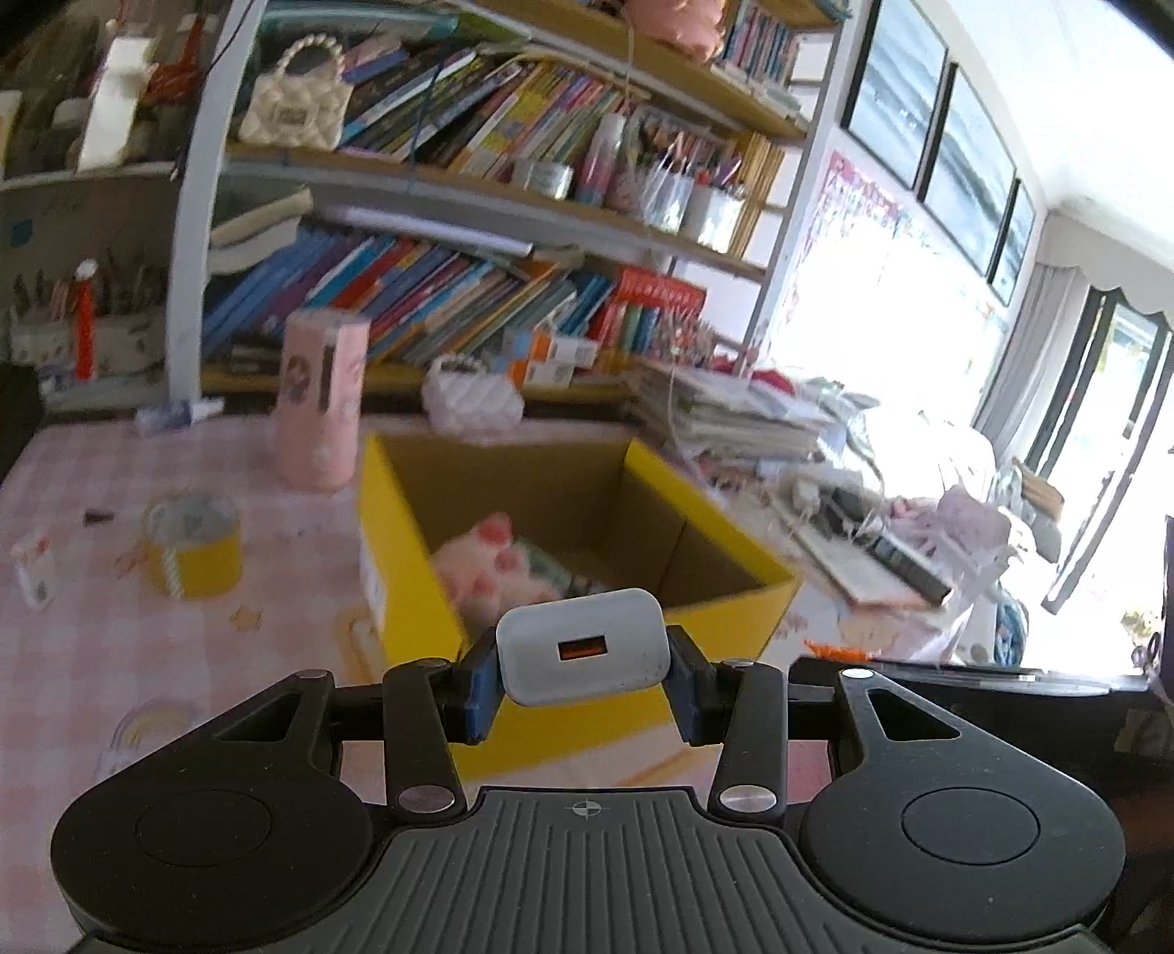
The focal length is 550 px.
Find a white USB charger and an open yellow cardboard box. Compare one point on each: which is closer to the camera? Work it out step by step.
White USB charger: pixel (584, 646), depth: about 12.0 cm
Open yellow cardboard box: pixel (433, 591), depth: about 24.5 cm
Comparison: 12.0 < 24.5
Closer: white USB charger
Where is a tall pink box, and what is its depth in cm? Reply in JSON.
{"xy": [321, 401], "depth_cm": 44.2}
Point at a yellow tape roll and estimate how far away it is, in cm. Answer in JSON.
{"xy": [193, 547], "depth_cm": 30.6}
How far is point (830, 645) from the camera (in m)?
0.497
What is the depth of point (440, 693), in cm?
9.8
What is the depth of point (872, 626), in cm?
55.2
